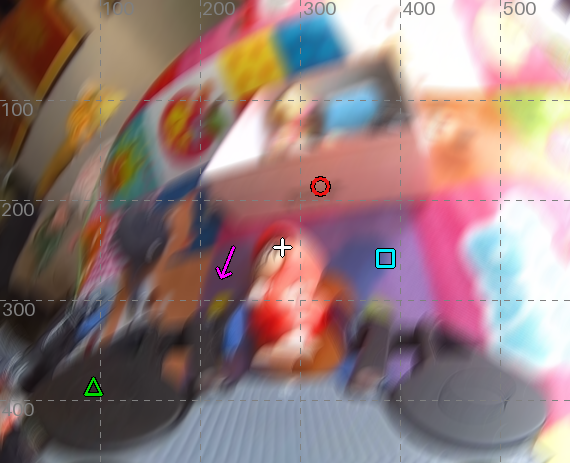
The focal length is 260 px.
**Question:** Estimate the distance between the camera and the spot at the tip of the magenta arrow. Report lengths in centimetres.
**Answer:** Around 24.8 cm

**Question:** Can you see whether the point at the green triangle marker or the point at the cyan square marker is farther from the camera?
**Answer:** The point at the cyan square marker

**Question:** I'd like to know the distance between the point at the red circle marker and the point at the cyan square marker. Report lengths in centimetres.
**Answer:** Around 7.6 cm

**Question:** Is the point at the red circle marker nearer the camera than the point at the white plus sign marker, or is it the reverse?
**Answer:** The point at the white plus sign marker

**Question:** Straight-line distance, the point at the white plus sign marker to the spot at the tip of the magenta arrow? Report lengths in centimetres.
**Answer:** Around 13.0 cm

